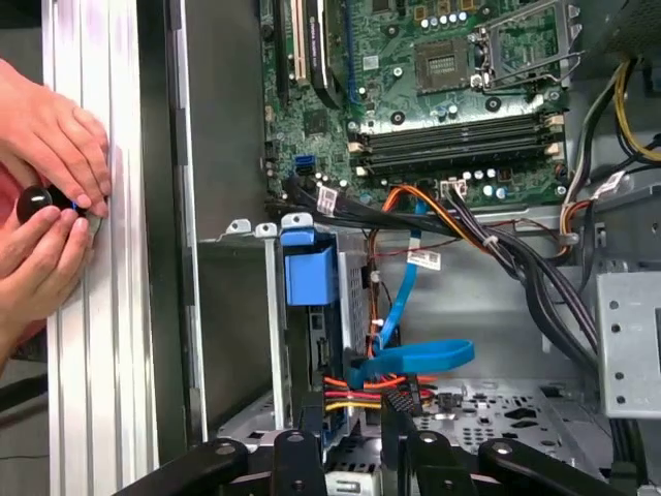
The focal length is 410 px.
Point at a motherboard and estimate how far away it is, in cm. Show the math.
Position in the image: (437, 95)
Opposite edges: (264, 105), (566, 105)
Size in pixels = 566 - 264 = 302 px
True size ≈ 25.3 cm
Depth = focal length × true size / size in pixels = 410 × 25.3 / 302 = 34.3 cm
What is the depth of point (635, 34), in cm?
25.5
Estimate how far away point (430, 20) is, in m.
0.336
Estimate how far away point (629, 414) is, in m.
0.172
